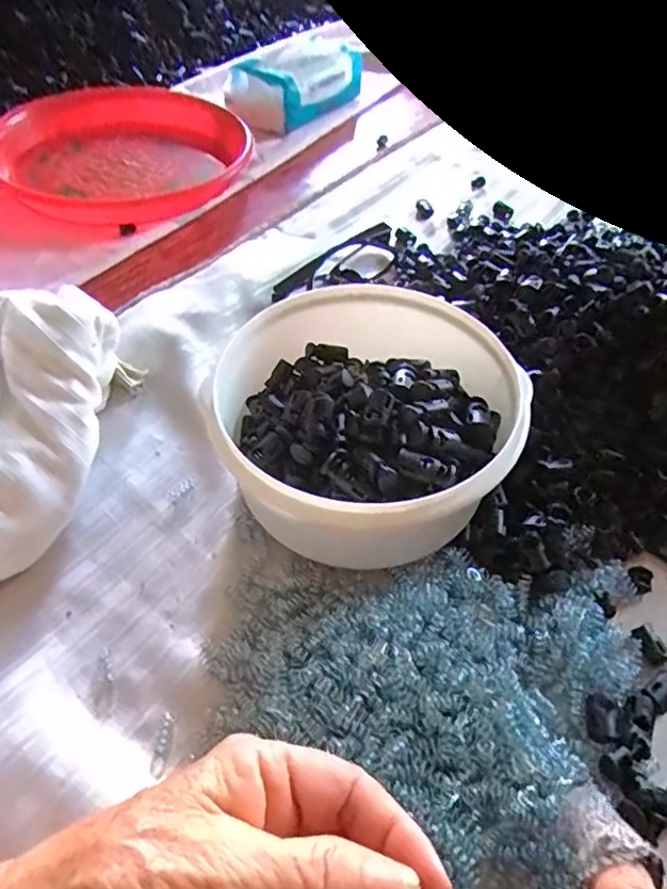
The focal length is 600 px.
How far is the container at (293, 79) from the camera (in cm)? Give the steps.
Edges: (225, 104), (362, 55)
Physical span ~ 16.7 cm
Span in pixels = sqrt((362 - 225)**2 + (104 - 55)**2) = 145 px
Distance = focal length * physical span / span in pixels = 600 * 16.7 / 145 = 69.1 cm
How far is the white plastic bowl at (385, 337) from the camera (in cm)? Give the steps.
Edges: (201, 415), (530, 415)
Physical span ~ 18.8 cm
Span in pixels = 530 - 201 = 329 px
Distance = focal length * physical span / span in pixels = 600 * 18.8 / 329 = 34.3 cm
